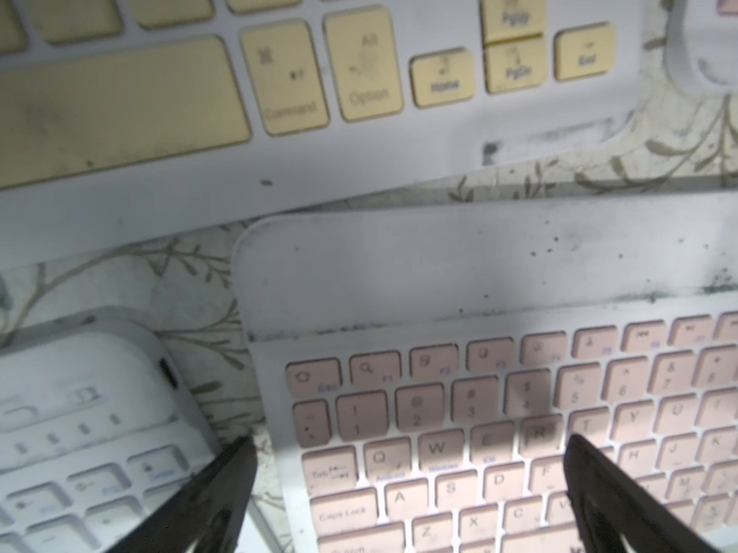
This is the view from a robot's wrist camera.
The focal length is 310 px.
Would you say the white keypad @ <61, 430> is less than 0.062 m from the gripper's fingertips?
No.
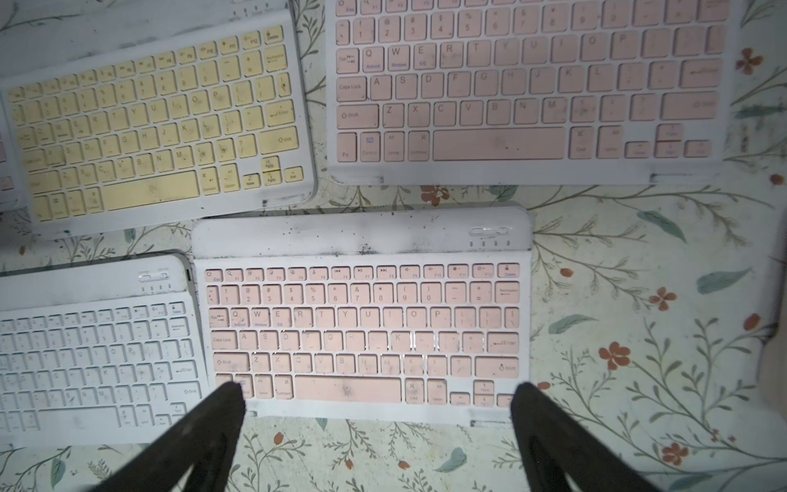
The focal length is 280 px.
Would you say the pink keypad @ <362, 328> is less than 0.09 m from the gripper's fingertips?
No.
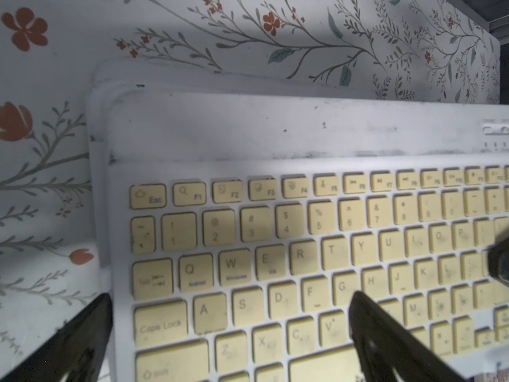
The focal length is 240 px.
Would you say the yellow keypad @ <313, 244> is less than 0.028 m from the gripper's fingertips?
No.
